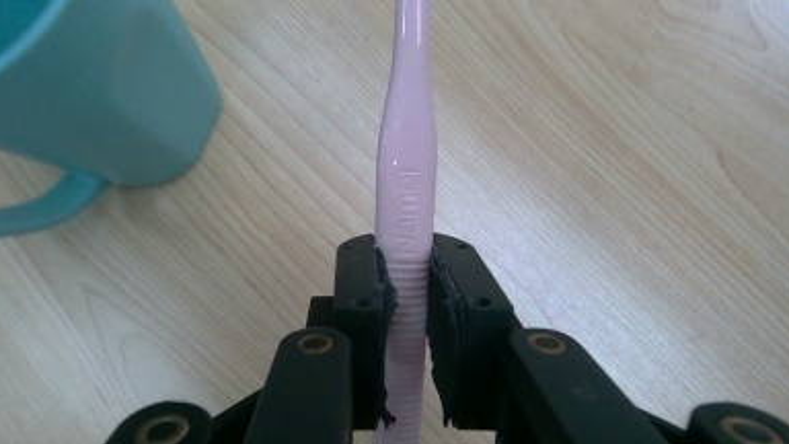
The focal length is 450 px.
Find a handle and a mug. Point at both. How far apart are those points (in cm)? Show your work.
Handle: pixel (405, 299), depth: about 9.8 cm
Mug: pixel (72, 93), depth: about 12.0 cm
Offset across the image: about 10.3 cm
Depth offset = 12.0 - 9.8 = 2.2 cm
Straight-line distance = sqrt(offset across the image^2 + depth offset^2) = sqrt(10.3^2 + 2.2^2) = 10.5 cm
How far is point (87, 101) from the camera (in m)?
0.13
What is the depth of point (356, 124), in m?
0.20
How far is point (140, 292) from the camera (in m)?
0.20
